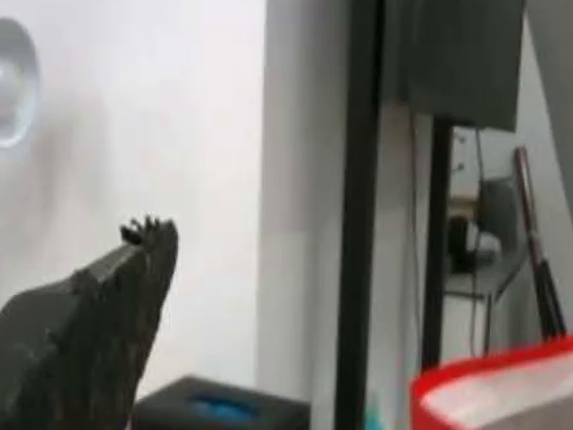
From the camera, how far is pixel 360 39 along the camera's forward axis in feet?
3.012

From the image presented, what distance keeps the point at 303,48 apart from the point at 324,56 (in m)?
0.070

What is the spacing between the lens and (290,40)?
0.933 meters

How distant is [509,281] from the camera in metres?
2.186

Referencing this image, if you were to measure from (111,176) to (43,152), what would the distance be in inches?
5.13

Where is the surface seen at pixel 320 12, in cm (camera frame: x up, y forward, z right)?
(23.8, 99.8, 5.7)

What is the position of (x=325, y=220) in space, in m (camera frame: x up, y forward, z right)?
(-0.006, 1.062, 0.069)

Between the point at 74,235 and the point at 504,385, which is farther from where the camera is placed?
the point at 74,235

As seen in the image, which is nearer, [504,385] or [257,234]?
[504,385]

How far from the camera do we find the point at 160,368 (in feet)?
3.222

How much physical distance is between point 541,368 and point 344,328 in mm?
652

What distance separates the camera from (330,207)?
1080 mm

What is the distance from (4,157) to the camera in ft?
3.588

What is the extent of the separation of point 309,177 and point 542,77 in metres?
1.104

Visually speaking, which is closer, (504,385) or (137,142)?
(504,385)

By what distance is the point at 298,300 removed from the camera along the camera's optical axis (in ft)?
3.302

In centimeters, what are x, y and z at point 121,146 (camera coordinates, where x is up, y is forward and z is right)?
(7.6, 98.9, -23.8)

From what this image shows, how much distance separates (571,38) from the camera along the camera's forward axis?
161.1 centimetres

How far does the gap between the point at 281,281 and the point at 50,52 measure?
443 mm

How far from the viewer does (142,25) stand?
958mm

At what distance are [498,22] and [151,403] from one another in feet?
2.996
